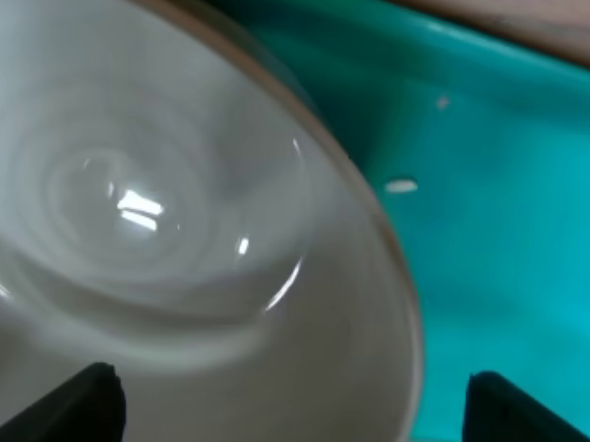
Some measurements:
[INFO] pre-approach TCP alignment for the bowl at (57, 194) (mm; use signs: + is right and down): [-49, -20]
[INFO] tool tip to the bowl along axis (mm): 35
